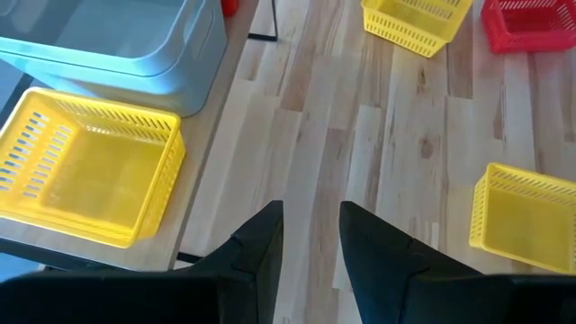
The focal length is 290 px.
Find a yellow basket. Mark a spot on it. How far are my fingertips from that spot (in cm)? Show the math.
Where the fingertips would meet: at (317, 215), depth ≈ 11.0 cm
Yellow basket: at (93, 151), depth ≈ 29.9 cm
Ahead = object depth - fingertip depth = 29.9 - 11.0 = 18.9 cm
Right of the fingertips ≈ -21.4 cm
Down from the fingertips ≈ -3.2 cm
Distance = √(ahead² + right² + down²) = √(18.9² + (-21.4)² + (-3.2)²) = 28.7 cm
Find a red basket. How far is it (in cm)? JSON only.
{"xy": [528, 25], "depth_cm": 50.8}
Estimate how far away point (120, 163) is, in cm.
29.4
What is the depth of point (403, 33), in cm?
47.9
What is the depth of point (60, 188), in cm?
28.6
